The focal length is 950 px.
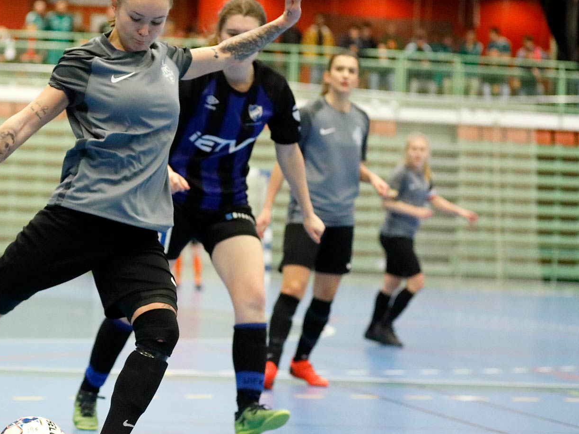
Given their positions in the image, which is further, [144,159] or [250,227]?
[250,227]

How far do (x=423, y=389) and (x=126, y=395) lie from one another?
121 inches

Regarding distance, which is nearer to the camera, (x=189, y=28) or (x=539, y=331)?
(x=539, y=331)

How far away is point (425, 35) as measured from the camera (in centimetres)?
2209

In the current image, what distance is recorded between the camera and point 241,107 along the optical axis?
438 centimetres

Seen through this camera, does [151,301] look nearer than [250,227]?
Yes

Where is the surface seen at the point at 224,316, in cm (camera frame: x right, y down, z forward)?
(-69, 106, 1020)

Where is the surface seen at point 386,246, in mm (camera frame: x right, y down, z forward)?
(881, 269, 8717)

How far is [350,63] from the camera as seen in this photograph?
5.96 metres

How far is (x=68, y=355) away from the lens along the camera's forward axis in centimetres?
681

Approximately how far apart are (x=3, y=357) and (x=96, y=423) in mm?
2560

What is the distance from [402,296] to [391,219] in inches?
28.0

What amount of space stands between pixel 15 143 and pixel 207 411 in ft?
7.18

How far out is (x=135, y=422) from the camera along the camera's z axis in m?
3.25

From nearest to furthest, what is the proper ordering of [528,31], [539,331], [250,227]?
[250,227] → [539,331] → [528,31]

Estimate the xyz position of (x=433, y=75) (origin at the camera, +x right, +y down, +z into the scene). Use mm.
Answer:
(2598, -2559, 17486)

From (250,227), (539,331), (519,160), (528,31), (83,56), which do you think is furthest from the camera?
(528,31)

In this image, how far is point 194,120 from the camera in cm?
436

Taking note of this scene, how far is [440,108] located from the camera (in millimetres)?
18084

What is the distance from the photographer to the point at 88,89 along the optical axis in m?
3.17

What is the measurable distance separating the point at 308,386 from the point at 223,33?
98.5 inches

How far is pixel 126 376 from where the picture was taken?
10.7ft

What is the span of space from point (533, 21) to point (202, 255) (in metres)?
10.7
